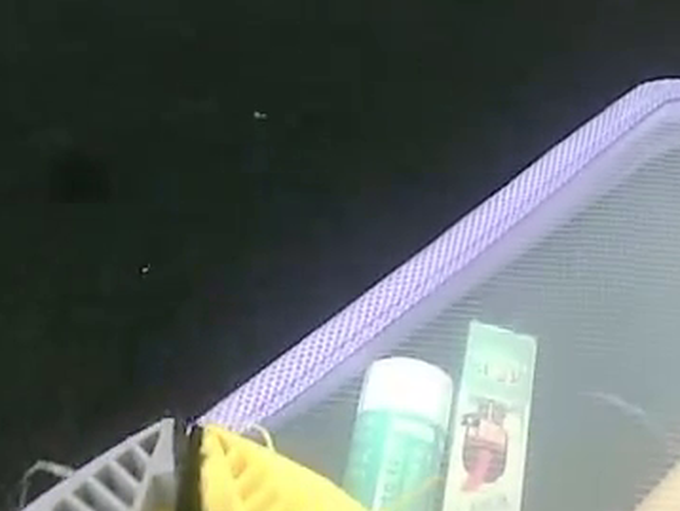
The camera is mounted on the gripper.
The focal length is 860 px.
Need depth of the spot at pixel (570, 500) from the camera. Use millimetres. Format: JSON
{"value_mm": 196}
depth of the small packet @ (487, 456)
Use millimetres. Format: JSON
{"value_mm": 193}
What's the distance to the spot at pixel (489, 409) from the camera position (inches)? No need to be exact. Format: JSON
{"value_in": 8}
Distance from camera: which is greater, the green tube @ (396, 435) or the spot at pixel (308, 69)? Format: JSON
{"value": "spot at pixel (308, 69)"}
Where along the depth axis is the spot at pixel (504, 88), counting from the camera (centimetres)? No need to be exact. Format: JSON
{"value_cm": 26}
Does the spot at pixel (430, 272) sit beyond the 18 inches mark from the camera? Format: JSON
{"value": false}
